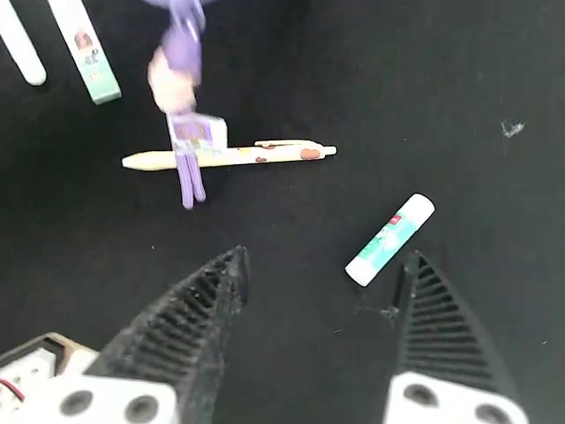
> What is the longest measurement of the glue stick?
Roughly 3.5 inches
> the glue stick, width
Roughly 0.8 inches
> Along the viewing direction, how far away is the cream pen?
Roughly 10.9 inches
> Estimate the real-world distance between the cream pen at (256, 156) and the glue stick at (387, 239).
Roughly 4.7 inches
